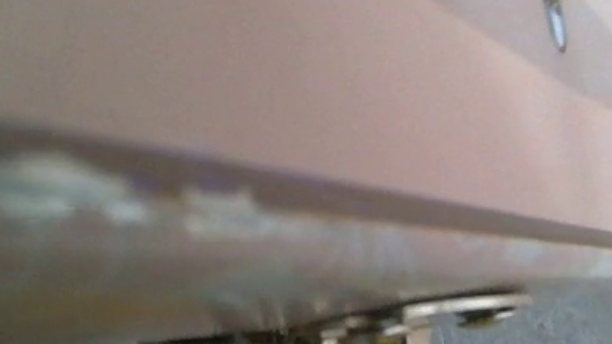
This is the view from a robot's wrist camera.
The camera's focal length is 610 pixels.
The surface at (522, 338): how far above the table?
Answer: It's 0mm up.
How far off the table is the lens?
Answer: The camera is at 99mm.
